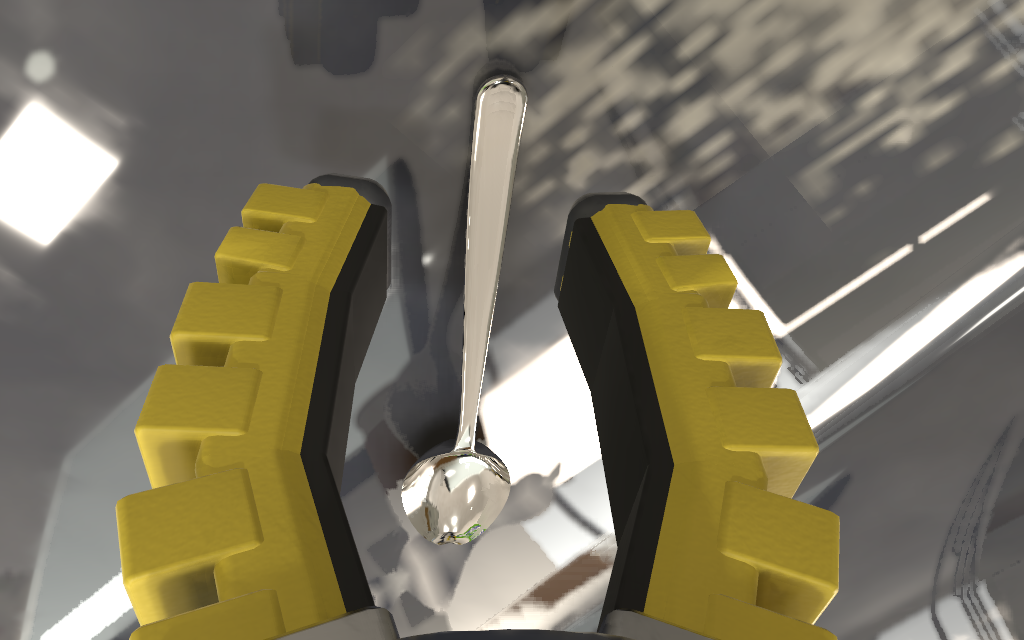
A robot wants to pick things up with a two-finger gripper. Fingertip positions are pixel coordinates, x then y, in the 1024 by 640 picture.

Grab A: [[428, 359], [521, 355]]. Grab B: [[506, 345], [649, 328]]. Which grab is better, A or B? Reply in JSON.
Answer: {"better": "A", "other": "misses"}

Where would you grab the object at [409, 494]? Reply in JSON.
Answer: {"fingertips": [[405, 390], [525, 387]]}

